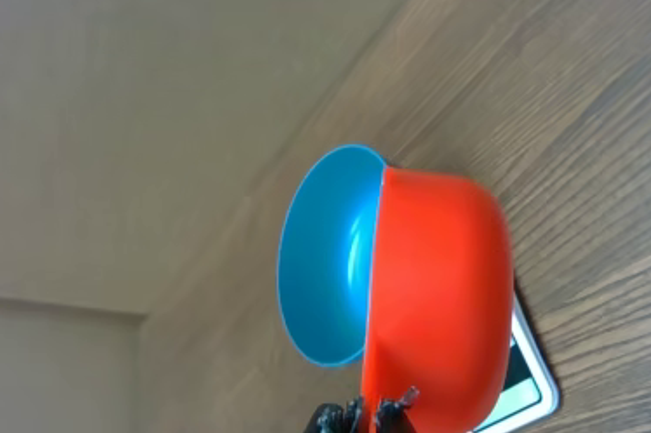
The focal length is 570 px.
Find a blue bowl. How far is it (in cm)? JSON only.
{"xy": [328, 239], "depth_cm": 49.7}
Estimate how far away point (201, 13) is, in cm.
55.8
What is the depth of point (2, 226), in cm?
75.6
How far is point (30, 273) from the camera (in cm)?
85.6
